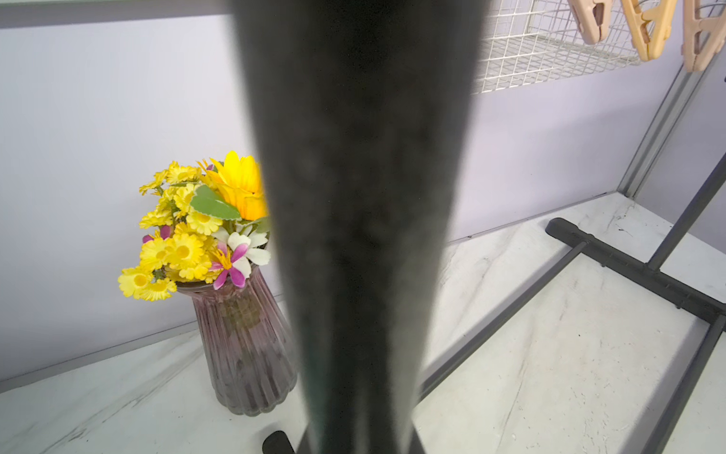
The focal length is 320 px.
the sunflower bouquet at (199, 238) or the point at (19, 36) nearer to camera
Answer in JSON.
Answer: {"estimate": "sunflower bouquet at (199, 238)"}
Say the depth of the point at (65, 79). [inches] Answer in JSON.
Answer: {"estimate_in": 11.4}
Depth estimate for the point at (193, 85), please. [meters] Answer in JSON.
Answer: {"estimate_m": 0.328}
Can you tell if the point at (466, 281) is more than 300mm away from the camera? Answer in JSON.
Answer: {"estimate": true}
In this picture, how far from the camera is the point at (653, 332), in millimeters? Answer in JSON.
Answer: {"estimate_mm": 447}
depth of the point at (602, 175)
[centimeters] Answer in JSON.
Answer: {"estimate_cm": 69.1}
